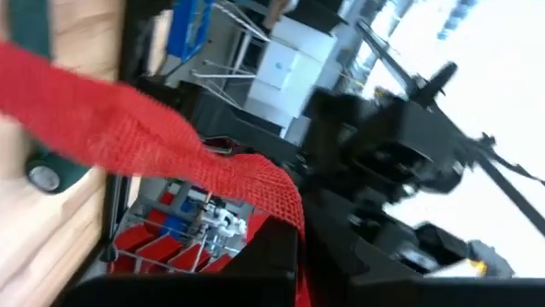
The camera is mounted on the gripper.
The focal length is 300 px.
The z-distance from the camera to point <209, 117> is 48 cm.
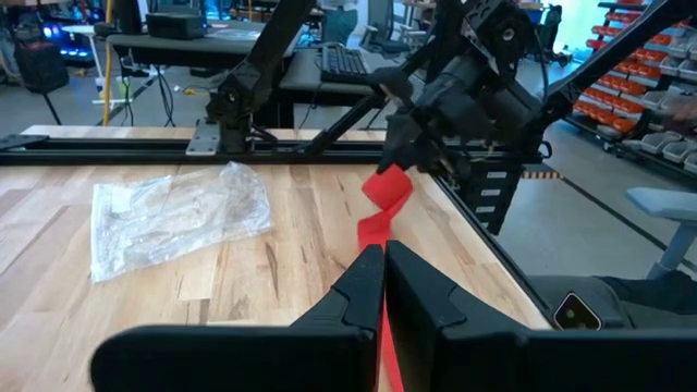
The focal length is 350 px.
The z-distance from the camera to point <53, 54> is 343 cm.
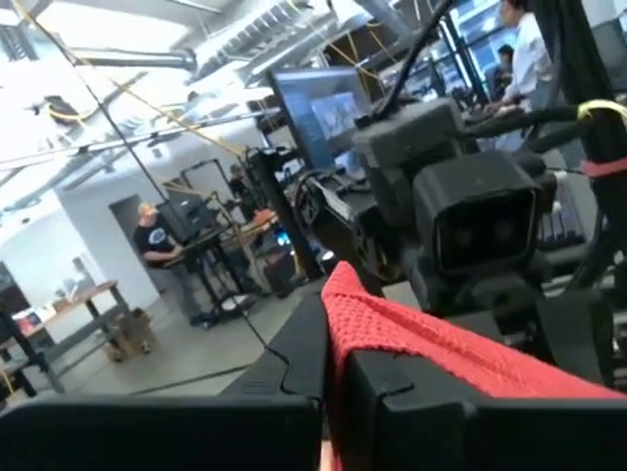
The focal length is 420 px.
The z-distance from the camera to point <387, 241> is 32 cm.
